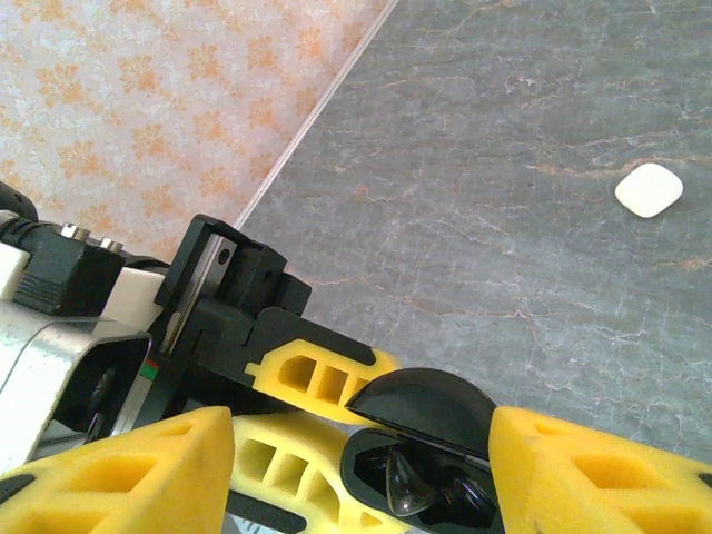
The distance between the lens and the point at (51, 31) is 51cm.
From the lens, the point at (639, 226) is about 40cm away.
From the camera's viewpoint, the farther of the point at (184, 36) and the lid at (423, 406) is the point at (184, 36).
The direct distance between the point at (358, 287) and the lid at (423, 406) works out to 44cm.
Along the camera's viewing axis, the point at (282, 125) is 77cm out.
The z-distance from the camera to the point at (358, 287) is 55cm.
